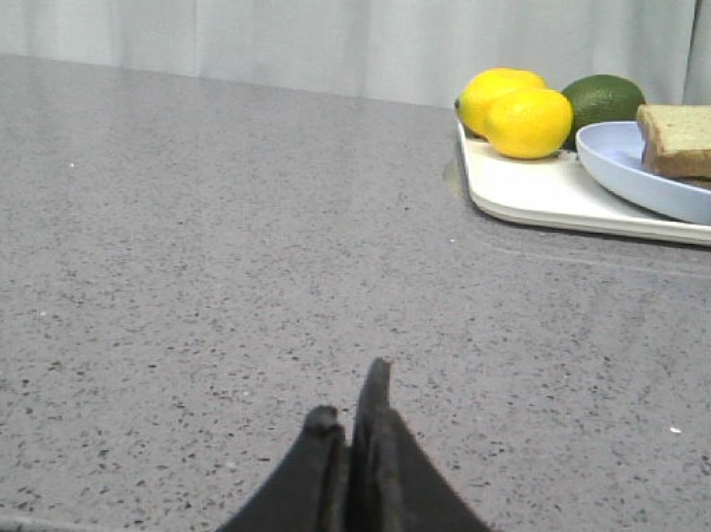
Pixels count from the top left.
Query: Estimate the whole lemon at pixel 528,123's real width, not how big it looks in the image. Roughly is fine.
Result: 0.07 metres
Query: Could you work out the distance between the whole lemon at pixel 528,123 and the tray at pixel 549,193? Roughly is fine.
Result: 0.08 metres
